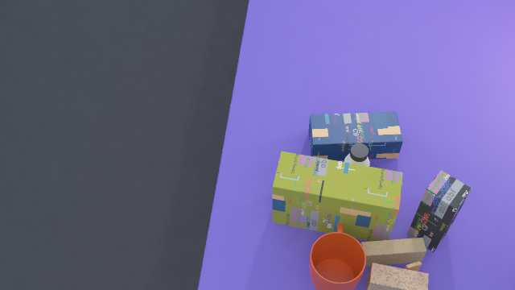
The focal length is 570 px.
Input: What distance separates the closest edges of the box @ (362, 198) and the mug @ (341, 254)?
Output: 0.3 inches
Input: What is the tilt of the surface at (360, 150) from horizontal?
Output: 0 deg
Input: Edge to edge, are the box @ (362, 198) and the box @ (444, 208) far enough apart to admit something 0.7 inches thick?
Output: yes
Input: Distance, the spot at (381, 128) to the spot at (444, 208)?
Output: 9.4 inches
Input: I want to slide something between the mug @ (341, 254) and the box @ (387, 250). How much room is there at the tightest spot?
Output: 0.4 inches
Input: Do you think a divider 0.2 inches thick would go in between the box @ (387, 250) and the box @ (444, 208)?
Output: yes
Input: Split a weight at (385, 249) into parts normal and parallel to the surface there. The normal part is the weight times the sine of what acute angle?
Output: 89 deg
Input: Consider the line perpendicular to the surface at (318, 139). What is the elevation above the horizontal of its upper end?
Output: 89 deg
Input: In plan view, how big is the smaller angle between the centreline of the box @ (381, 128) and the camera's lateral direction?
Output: 2 deg
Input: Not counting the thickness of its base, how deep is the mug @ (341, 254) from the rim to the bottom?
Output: 3.3 inches
